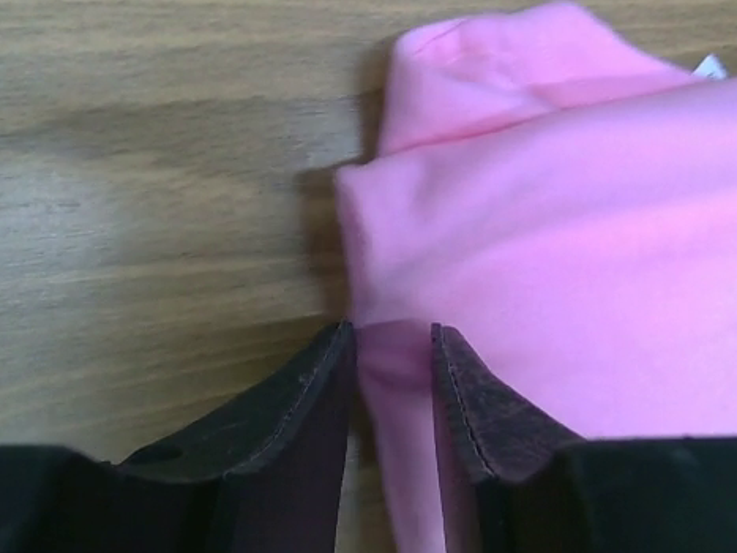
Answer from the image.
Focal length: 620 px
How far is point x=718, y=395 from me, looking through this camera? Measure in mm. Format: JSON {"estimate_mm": 181}
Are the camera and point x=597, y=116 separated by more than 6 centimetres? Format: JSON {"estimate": true}
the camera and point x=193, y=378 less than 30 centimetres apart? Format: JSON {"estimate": true}
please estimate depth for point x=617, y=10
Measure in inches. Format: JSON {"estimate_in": 6.6}
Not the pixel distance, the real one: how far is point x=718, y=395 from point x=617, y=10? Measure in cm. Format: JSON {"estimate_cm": 11.8}
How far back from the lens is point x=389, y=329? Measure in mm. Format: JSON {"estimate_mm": 149}
